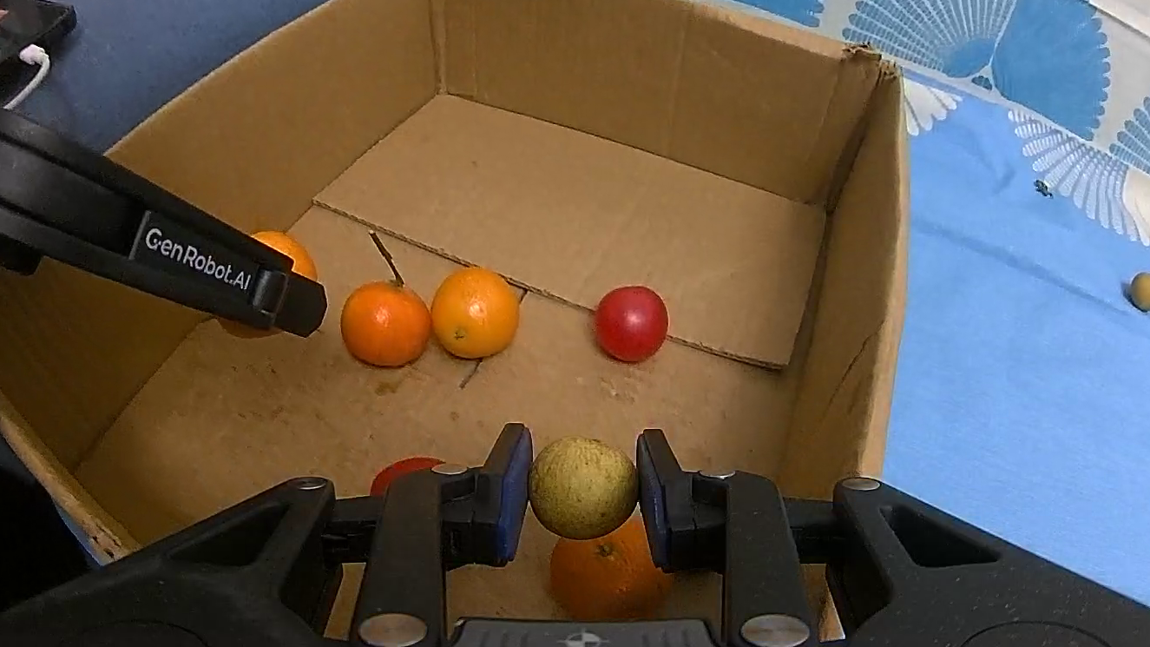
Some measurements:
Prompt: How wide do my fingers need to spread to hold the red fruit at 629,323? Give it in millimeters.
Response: 31 mm

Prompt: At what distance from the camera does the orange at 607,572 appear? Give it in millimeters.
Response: 181 mm

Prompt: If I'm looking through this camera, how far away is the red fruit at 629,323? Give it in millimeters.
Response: 268 mm

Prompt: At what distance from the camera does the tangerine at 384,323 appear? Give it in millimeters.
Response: 254 mm

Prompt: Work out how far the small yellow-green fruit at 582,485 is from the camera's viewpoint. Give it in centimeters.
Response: 12.2 cm

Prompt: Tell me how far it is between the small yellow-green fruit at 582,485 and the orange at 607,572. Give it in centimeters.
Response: 7.6 cm

